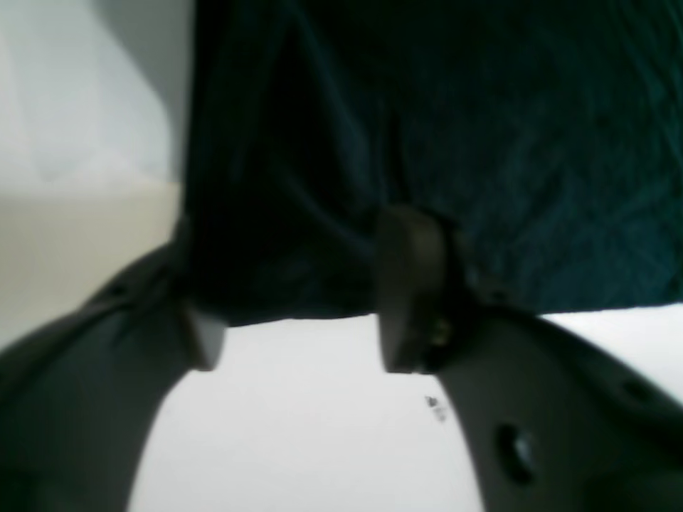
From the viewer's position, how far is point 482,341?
80 millimetres

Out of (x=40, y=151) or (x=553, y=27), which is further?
(x=553, y=27)

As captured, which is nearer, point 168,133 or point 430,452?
point 168,133

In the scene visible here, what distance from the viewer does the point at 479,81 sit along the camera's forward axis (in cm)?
15.9

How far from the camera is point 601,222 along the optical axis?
188mm

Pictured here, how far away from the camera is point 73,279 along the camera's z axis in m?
0.108

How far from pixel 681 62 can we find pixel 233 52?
0.726 feet

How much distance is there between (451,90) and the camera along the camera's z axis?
15.4cm

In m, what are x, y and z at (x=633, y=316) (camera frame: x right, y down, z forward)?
(0.148, 0.031, 0.207)

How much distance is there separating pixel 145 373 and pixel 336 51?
11.6 cm

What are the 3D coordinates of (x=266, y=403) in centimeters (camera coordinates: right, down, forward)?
(-2.6, 5.2, 13.3)

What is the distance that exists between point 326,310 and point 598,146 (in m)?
0.148

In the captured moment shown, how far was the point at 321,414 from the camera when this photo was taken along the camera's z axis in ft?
0.463

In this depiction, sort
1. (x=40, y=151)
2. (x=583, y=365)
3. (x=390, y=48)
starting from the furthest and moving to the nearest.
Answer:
(x=390, y=48) > (x=40, y=151) > (x=583, y=365)

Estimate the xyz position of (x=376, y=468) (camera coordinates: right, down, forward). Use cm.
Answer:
(1.3, 8.3, 15.1)

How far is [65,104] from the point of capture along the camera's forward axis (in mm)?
106

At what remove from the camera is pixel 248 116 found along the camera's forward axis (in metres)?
0.121

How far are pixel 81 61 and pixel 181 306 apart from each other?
0.082m

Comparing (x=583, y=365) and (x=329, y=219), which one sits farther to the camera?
(x=329, y=219)

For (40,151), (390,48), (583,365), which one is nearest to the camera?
(583,365)

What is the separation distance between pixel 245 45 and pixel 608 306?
199 millimetres

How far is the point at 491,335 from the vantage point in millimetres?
77

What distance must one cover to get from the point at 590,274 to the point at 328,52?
155mm
